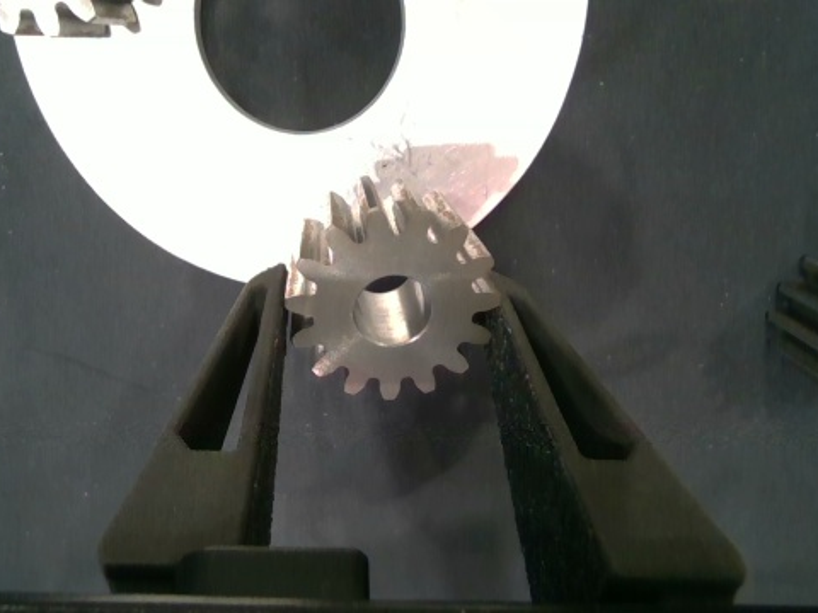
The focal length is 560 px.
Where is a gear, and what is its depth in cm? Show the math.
Pixel: (416, 278)
Endpoints: (368, 380), (418, 199)
Size in pixels = √((418 - 368)² + (380 - 199)²) = 188 px
True size ≈ 3.9 cm
Depth = focal length × true size / size in pixels = 560 × 3.9 / 188 = 11.6 cm
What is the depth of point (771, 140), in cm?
15.4
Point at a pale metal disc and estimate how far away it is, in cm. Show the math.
Pixel: (212, 179)
Endpoints: (58, 140), (542, 140)
Size in pixels = 542 - 58 = 484 px
True size ≈ 12.8 cm
Depth = focal length × true size / size in pixels = 560 × 12.8 / 484 = 14.8 cm
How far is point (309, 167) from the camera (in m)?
0.15
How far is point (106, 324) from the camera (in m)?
0.17
